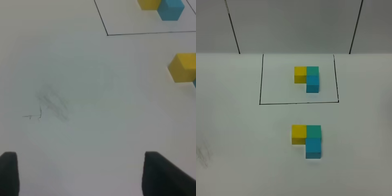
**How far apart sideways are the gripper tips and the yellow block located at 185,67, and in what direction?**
180 millimetres to the right.

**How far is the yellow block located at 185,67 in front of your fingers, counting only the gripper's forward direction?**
240 millimetres.

